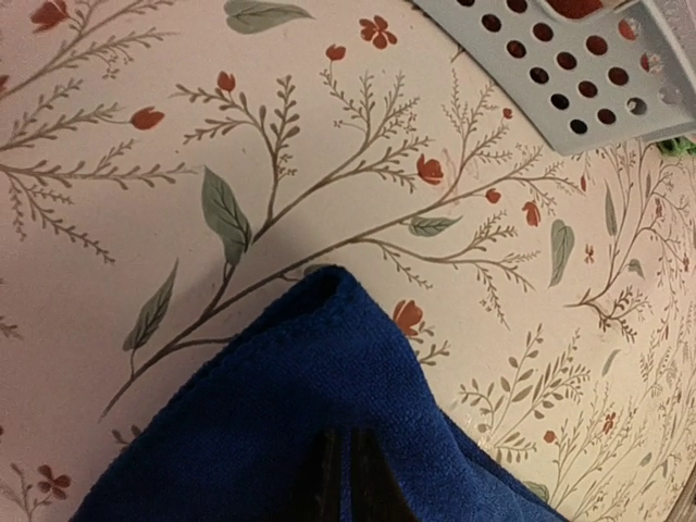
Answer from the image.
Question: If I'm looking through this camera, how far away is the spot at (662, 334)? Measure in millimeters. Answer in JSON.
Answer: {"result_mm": 197}

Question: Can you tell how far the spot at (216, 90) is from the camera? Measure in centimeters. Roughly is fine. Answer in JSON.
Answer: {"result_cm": 10}

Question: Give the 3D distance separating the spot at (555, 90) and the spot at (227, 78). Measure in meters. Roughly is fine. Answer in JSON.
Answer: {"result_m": 0.13}

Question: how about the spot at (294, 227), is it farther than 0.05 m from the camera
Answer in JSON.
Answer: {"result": true}

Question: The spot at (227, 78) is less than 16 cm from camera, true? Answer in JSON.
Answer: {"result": true}

